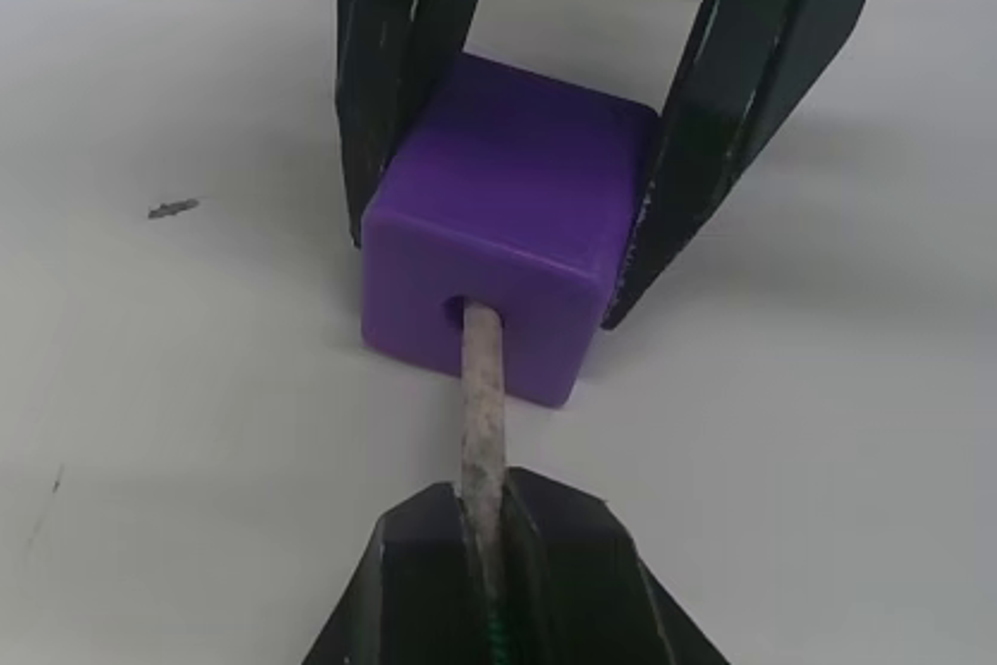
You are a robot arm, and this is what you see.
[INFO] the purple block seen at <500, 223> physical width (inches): 1.1
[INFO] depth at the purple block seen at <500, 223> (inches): 4.2
